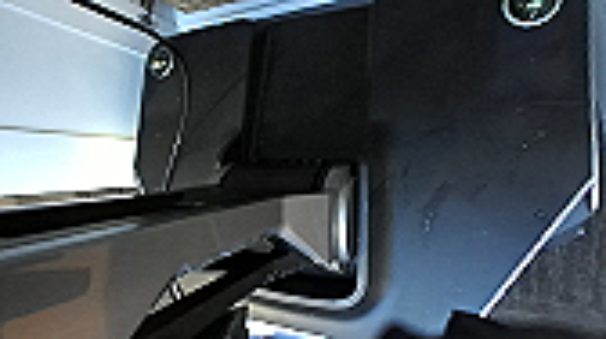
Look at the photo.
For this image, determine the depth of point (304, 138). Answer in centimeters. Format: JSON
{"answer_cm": 47.6}
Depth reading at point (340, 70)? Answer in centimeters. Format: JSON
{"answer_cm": 47.4}
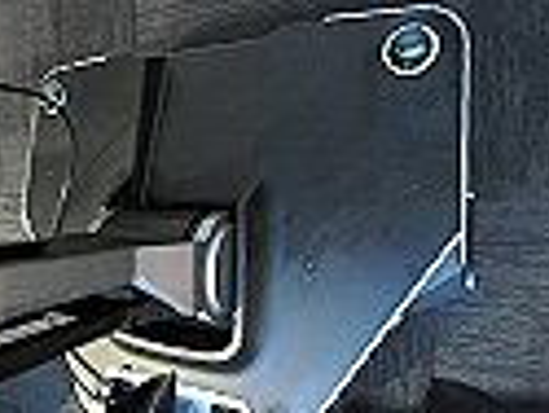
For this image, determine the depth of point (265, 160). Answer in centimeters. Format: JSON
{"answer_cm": 48.4}
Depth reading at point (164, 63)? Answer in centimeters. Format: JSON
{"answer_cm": 59.6}
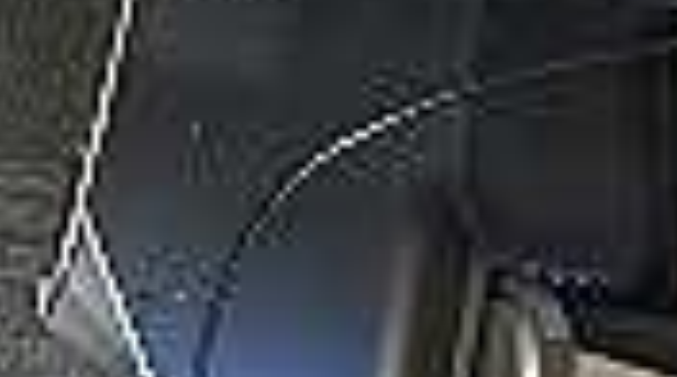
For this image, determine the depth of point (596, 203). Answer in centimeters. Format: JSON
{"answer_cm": 51.5}
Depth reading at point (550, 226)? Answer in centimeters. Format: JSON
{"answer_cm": 49.7}
